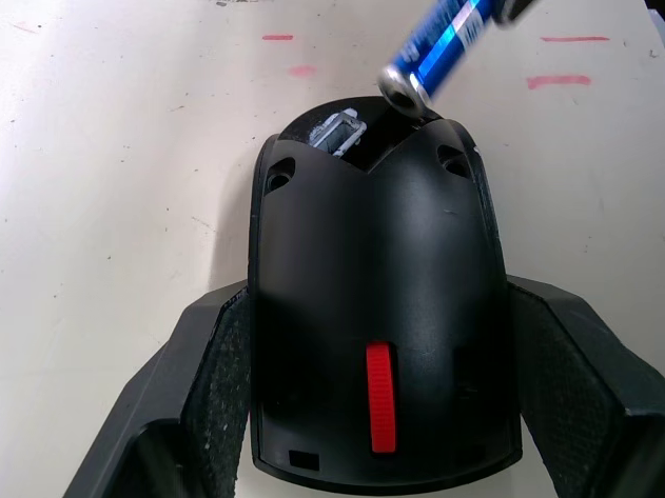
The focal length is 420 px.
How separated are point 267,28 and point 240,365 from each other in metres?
0.131

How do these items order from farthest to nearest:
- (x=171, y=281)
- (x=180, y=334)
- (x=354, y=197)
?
(x=171, y=281) > (x=354, y=197) > (x=180, y=334)

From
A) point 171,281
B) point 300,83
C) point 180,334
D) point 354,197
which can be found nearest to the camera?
point 180,334

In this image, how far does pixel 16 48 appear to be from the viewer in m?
0.161

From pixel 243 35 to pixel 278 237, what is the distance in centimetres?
10.3

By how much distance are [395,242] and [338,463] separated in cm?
4.4

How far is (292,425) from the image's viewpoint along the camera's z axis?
3.18 inches

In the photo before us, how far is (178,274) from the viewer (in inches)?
4.58

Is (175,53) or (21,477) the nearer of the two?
(21,477)

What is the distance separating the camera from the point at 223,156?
13.3 centimetres

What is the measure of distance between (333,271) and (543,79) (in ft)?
0.349

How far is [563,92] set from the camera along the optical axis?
5.29 inches

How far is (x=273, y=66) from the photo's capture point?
0.485ft

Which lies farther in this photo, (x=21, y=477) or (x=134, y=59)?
(x=134, y=59)

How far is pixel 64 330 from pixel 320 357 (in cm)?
7.6

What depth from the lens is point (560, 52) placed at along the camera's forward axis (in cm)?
14.2

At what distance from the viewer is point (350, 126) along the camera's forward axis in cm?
10.3

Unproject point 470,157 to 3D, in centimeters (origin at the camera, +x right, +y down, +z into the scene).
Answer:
(3.3, -2.2, 9.9)

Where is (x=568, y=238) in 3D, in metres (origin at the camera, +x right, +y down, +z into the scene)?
(0.065, -0.003, 0.113)

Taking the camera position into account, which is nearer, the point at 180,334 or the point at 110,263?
the point at 180,334

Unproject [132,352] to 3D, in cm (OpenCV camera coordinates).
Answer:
(-5.2, 2.7, 10.8)

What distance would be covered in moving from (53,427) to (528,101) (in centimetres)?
16.4

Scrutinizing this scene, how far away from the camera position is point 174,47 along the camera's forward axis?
155 millimetres
